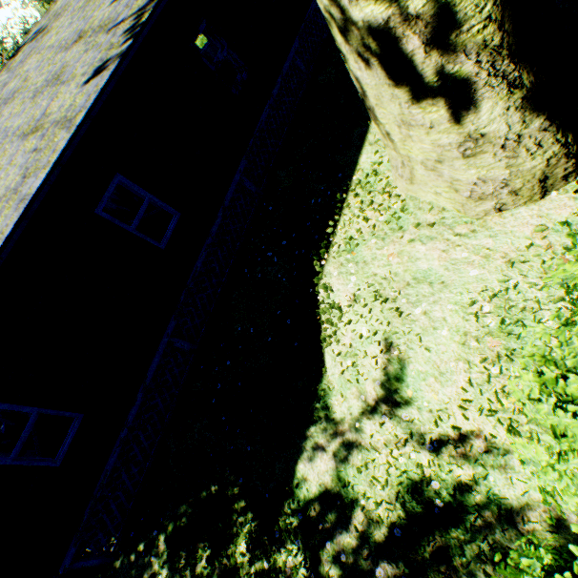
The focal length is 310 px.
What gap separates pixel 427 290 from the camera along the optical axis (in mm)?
4086

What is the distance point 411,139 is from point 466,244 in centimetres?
156

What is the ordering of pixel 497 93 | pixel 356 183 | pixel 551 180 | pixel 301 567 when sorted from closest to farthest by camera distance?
pixel 497 93 < pixel 551 180 < pixel 301 567 < pixel 356 183

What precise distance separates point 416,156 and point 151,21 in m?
5.90

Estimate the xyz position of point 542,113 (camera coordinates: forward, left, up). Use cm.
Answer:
(308, -256, 177)

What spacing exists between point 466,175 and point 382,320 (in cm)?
213

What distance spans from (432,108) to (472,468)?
13.4 feet

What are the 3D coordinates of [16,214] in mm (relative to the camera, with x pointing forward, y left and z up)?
(4817, 4232, 1160)

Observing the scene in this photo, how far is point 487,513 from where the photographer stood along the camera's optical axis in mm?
3109

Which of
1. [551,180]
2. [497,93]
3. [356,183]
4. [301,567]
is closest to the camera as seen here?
[497,93]

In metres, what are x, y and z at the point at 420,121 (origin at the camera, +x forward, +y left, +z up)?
(3.66, -1.57, 2.00)

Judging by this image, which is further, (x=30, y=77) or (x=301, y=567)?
(x=30, y=77)

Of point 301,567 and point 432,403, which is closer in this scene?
point 432,403

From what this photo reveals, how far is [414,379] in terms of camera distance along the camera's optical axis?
3931 mm

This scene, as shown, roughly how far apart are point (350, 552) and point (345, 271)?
3.91 m

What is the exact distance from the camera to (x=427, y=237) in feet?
14.5

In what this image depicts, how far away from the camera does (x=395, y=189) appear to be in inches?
204

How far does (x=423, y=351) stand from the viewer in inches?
151

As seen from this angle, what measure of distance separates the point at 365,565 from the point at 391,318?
3.04 metres

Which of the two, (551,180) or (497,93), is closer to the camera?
(497,93)

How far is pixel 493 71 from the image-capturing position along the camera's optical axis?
9.89 ft

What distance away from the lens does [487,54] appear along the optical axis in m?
2.95

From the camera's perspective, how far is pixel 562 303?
10.0ft
